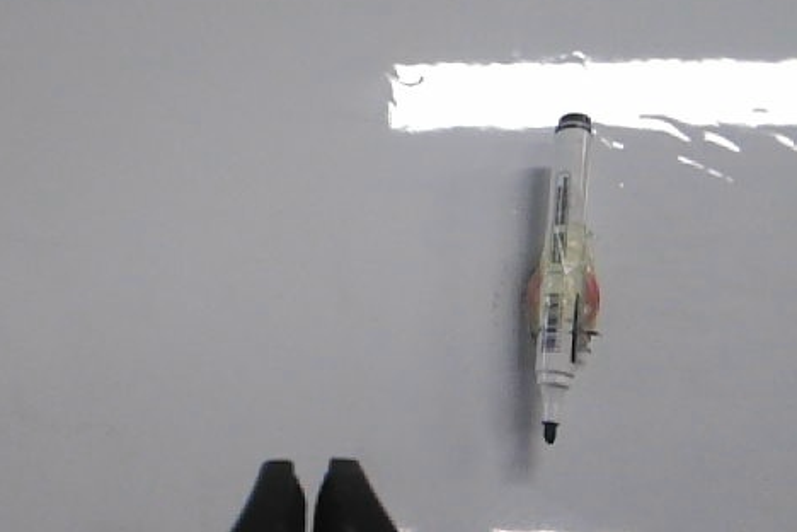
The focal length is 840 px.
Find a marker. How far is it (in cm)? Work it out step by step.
Position in the image: (561, 294)
Endpoints: (532, 277), (595, 277)
Size in pixels = 595 - 532 = 63 px
Real size: about 2.6 cm
Depth = focal length * real size / size in pixels = 840 * 2.6 / 63 = 34.7 cm
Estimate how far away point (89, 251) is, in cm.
35.7
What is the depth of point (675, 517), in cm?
32.8
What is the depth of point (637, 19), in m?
0.40
